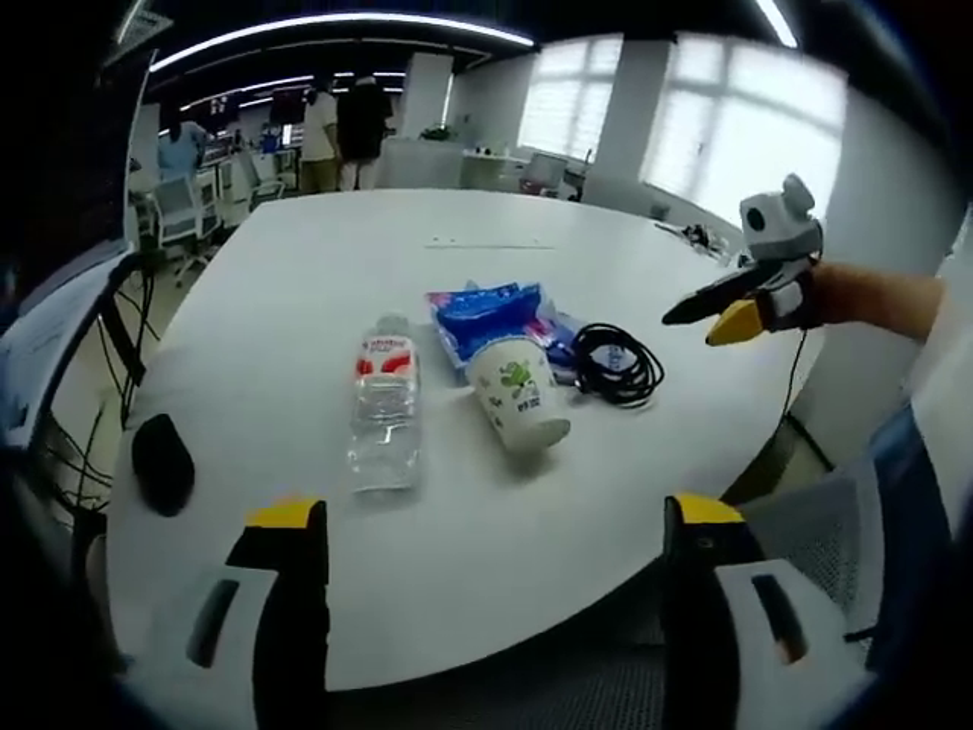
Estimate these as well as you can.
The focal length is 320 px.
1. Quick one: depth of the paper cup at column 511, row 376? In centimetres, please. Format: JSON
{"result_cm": 24.3}
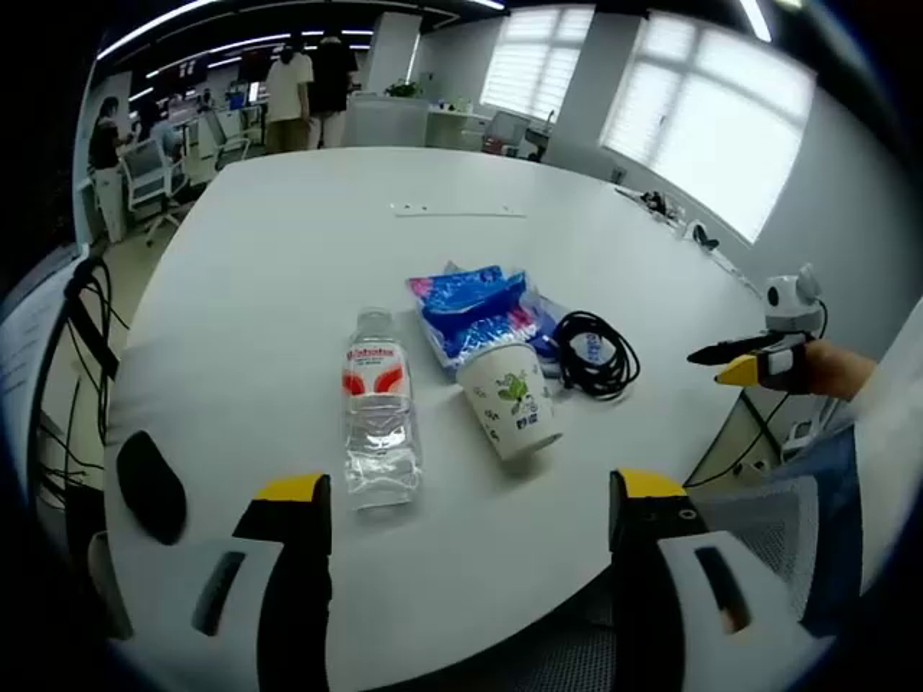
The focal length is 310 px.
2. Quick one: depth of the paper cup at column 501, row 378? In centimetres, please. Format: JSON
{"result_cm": 22.9}
